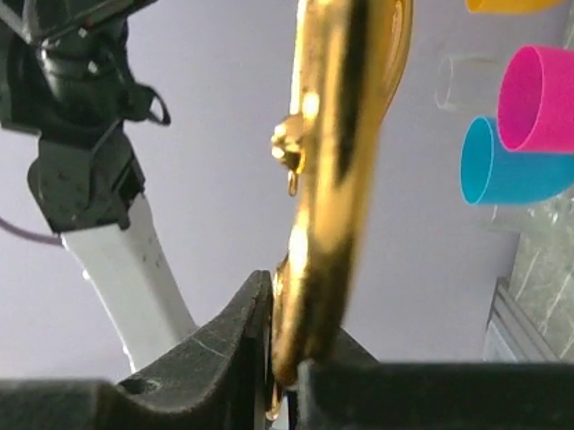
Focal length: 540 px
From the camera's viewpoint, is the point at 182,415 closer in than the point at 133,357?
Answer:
Yes
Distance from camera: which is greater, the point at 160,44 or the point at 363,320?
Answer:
The point at 363,320
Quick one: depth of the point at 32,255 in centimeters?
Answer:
85 cm
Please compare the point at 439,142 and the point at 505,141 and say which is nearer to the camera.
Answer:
The point at 505,141
